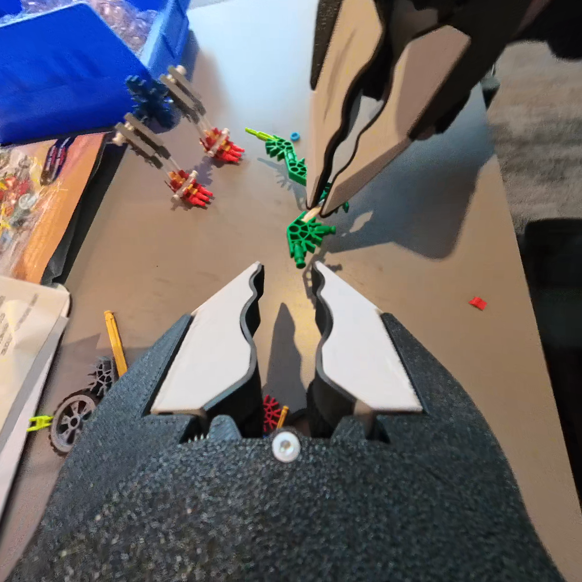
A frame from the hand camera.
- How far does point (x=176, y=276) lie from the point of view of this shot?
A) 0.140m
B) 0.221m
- B) 0.221m
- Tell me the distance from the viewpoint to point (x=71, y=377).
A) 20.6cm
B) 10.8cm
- A) 20.6cm
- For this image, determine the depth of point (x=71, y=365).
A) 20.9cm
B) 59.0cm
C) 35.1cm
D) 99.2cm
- A) 20.9cm
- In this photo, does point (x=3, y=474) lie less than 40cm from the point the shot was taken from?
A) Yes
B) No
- A) Yes
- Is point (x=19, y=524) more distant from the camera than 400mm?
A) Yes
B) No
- B) No
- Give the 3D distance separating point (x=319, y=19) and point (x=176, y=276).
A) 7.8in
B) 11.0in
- A) 7.8in
